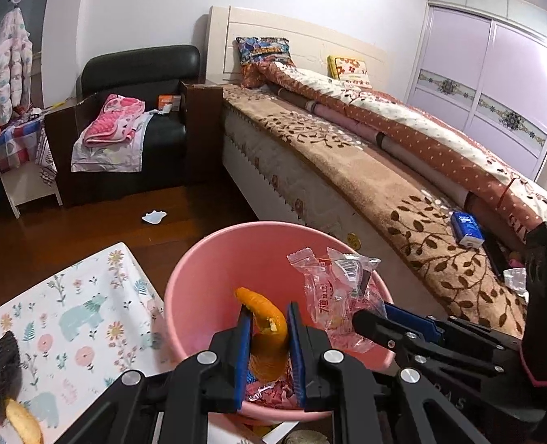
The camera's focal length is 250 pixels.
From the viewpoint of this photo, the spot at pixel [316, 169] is 600 millimeters away.
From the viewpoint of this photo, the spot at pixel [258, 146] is 899 millimeters away.
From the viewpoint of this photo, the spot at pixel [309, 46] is 1604 millimeters away.
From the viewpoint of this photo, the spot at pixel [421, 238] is 385 millimeters away.
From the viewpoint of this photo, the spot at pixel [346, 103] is 803 millimeters away.
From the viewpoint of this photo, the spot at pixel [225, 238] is 277 millimeters away.
